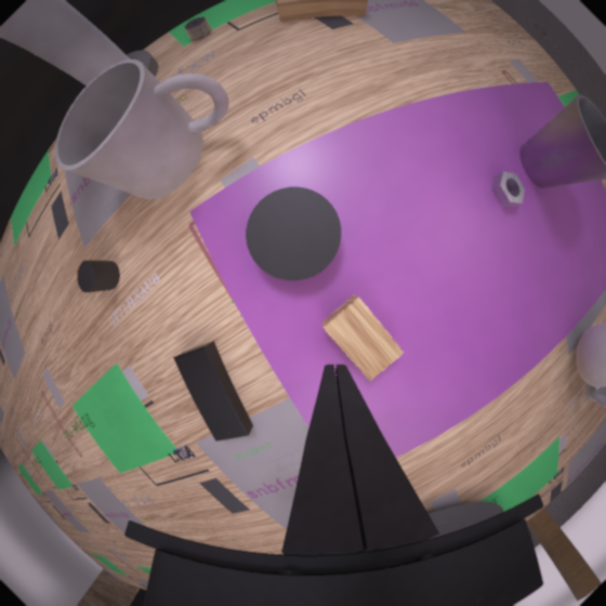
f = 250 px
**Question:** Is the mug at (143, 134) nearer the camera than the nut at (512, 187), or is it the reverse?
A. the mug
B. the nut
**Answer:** A. the mug

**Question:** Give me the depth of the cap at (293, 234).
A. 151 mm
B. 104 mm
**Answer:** A. 151 mm

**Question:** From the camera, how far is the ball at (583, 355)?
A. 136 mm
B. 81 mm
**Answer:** A. 136 mm

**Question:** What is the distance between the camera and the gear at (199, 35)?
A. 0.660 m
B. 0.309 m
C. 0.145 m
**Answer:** C. 0.145 m

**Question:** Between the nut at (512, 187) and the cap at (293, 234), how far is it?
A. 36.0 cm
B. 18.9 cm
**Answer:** B. 18.9 cm

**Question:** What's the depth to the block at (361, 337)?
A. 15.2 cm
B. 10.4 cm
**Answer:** A. 15.2 cm

